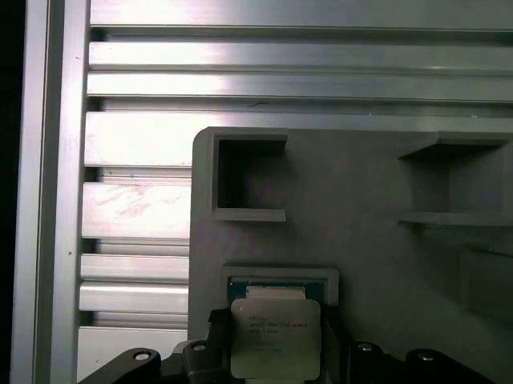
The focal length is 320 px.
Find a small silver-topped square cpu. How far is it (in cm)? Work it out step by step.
Location: (276, 343)
Opposite edges: (234, 339), (321, 340)
Size in pixels = √((321 − 234)² + (340 − 339)²) = 87 px
Real size ≈ 4.1 cm
Distance = focal length × real size ÷ size in pixels = 320 × 4.1 ÷ 87 = 15.1 cm
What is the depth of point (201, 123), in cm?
17.6
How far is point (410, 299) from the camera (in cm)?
16.4
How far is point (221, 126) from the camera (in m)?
0.176
